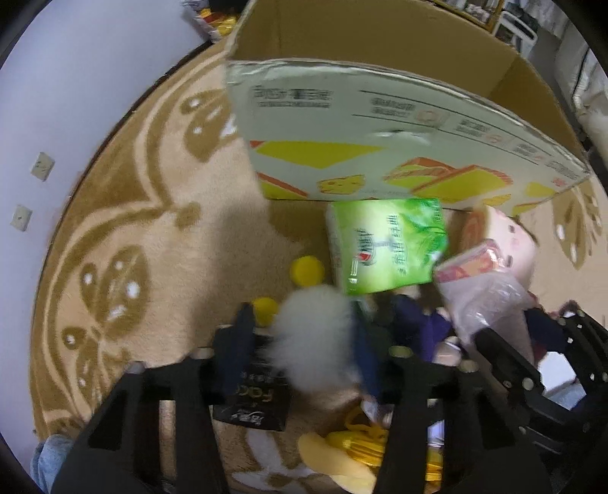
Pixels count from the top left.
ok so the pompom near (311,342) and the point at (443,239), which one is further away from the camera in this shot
The point at (443,239)
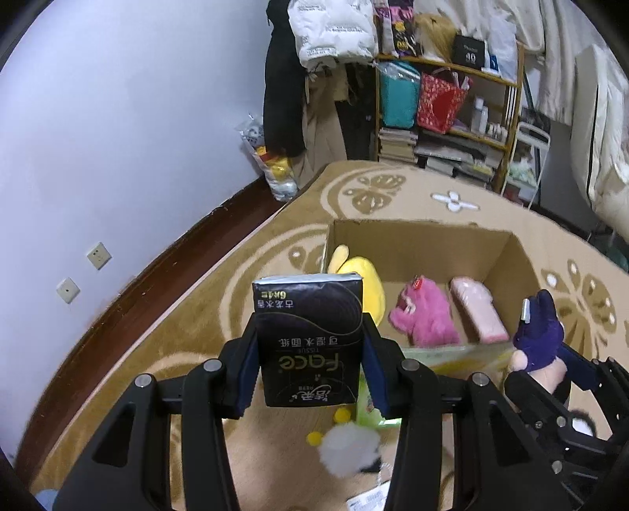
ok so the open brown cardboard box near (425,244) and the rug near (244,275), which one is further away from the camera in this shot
The rug
